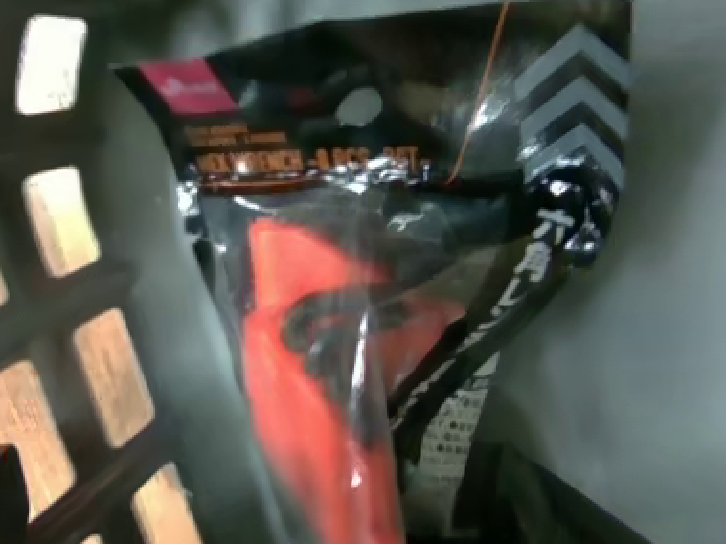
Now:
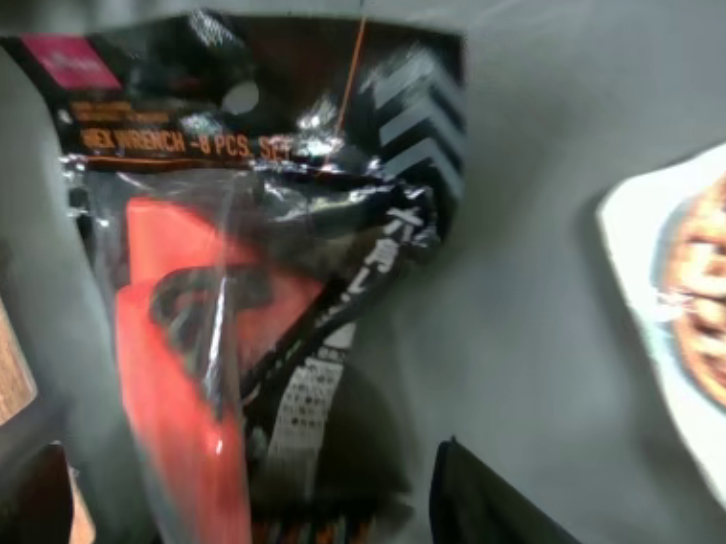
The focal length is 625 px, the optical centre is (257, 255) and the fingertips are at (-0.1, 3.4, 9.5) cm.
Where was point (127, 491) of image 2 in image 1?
[248, 515]
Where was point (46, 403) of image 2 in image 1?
[163, 425]
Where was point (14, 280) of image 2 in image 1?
[137, 304]
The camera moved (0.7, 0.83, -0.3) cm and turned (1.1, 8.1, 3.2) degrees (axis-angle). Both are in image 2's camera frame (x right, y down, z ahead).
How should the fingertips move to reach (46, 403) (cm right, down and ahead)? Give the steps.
Same point in image 1: (163, 425)
Lens distortion: small
Without the rotation = (163, 425) rotated by (-1.1, -8.1, -3.2) degrees = (80, 451)
Shift in y = 451 - 403 = 48 px
Pixels from centre = 451 - 255 = 196 px
Depth = (focal length * move down - pixels from centre * move ahead) / shift = (625 * 0.83 - 196 * (-0.3)) / 48 = (518.75 - (-58.8)) / 48 = 577.55 / 48 = 12.0 cm
Right of the camera = (x - centre x) * depth / focal length = (46 - 257) * 12.0 / 625 = -4.1 cm
Down from the camera = (y - centre y) * depth / focal length = (403 - 255) * 12.0 / 625 = 2.8 cm
From the fingertips = (right, down, depth) - fingertips = (-4.1, 2.8, 12.0) - (-0.1, 3.4, 9.5) = (-4.0, -0.6, 2.5) cm
Between the fingers? no
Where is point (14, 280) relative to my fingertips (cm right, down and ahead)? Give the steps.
Same point in image 1: (137, 304)
Lens distortion: small
Without the rotation = (137, 304) rotated by (-1.1, -8.1, -3.2) degrees = (45, 328)
Shift in y = 328 - 280 = 48 px
Pixels from centre = 328 - 255 = 73 px
Depth = (focal length * move down - pixels from centre * move ahead) / shift = (625 * 0.83 - 73 * (-0.3)) / 48 = (518.75 - (-21.9)) / 48 = 540.65 / 48 = 11.3 cm
Right of the camera = (x - centre x) * depth / focal length = (14 - 257) * 11.3 / 625 = -4.4 cm
Down from the camera = (y - centre y) * depth / focal length = (280 - 255) * 11.3 / 625 = 0.5 cm
From the fingertips = (right, down, depth) - fingertips = (-4.4, 0.5, 11.3) - (-0.1, 3.4, 9.5) = (-4.3, -2.9, 1.8) cm
Between the fingers? no
